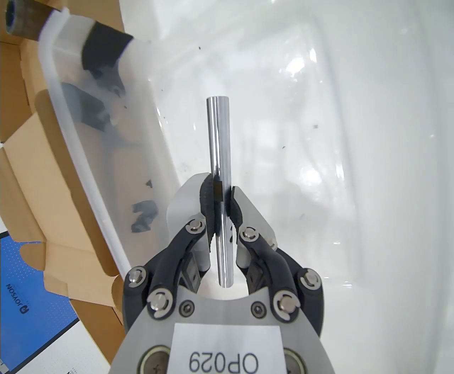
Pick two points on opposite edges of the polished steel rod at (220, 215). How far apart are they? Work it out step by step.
True size ≈ 14.6 cm
Endpoints: (217, 96), (223, 287)
Apparent size = √((223 - 217)² + (287 - 96)²) = 191 px
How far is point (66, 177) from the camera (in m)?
0.125
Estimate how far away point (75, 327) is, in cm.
201.2
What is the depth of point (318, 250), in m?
0.166
